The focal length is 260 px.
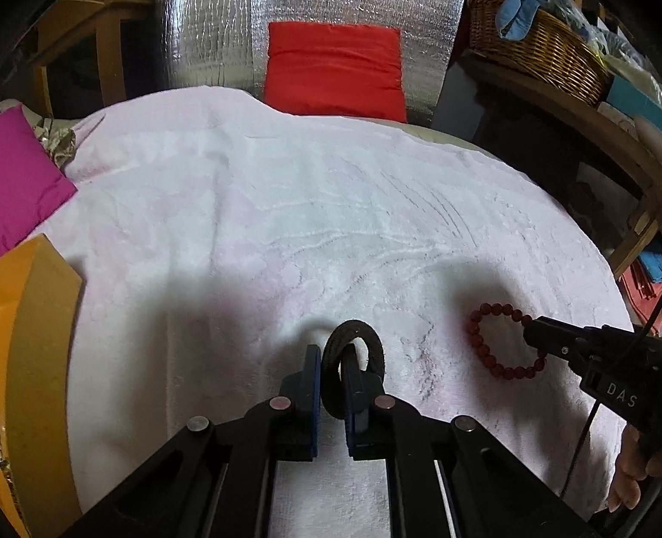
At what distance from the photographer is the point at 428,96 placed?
777 mm

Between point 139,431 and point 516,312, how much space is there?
0.963 feet

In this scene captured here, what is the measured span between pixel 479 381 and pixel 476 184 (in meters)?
0.309

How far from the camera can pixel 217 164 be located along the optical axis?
30.4 cm

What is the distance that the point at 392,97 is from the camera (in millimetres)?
621

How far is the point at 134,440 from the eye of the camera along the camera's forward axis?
98 mm

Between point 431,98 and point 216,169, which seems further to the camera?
point 431,98

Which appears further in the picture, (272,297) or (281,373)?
(272,297)

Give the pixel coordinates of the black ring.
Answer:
(332, 359)

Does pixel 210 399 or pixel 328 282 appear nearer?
pixel 210 399

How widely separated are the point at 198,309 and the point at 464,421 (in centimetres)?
16.8

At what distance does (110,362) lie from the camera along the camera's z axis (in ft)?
0.414

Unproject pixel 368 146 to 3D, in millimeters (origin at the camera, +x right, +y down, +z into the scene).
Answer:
(57, -189, 373)

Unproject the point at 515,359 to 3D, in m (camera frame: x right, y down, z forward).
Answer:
(0.144, 0.067, 0.159)

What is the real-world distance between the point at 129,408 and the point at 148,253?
0.135 meters

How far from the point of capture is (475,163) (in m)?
0.397

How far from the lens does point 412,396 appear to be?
0.138 metres

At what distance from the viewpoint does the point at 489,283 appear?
0.207 metres
